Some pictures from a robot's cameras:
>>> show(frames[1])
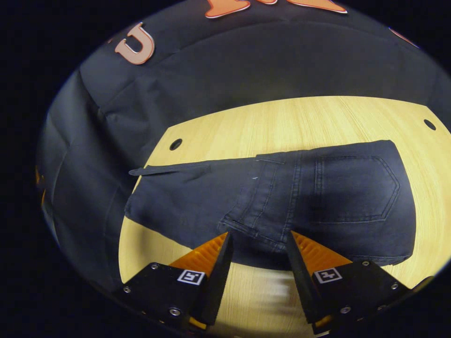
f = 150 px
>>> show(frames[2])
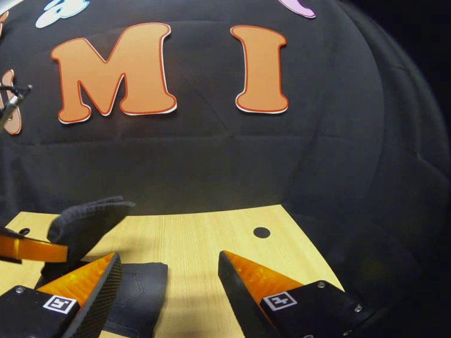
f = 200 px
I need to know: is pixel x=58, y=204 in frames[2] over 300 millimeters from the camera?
Yes
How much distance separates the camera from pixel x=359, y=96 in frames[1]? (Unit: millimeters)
261 millimeters
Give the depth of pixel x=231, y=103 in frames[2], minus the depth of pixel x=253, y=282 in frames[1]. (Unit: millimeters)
322 millimeters
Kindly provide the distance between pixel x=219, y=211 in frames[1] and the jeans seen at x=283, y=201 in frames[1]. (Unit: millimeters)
105 millimeters
